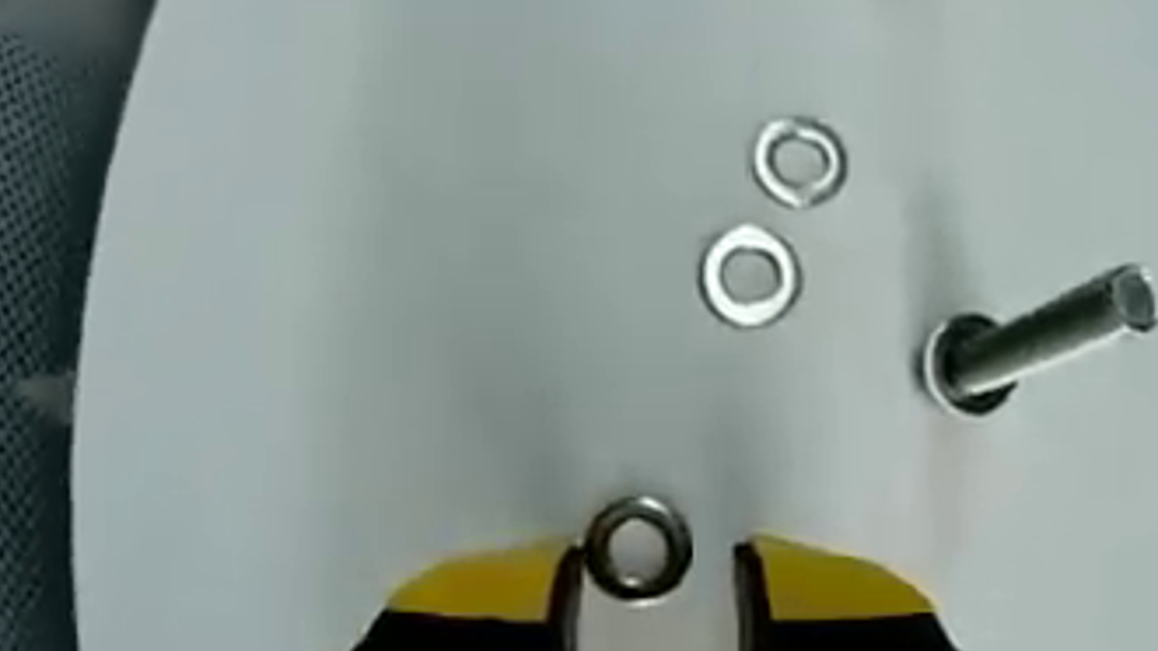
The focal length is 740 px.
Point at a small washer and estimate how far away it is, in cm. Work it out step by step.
Location: (746, 239)
Edges: (713, 241), (782, 310)
Size in the image = sqrt((782 - 713)**2 + (310 - 241)**2) = 98 px
Real size ~ 1.9 cm
Depth = focal length * real size / size in the image = 740 * 1.9 / 98 = 14.3 cm
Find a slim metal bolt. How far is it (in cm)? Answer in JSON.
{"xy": [981, 358], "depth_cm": 11.5}
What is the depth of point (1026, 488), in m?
0.12
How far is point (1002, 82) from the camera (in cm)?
15.4
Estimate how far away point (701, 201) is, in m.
0.15
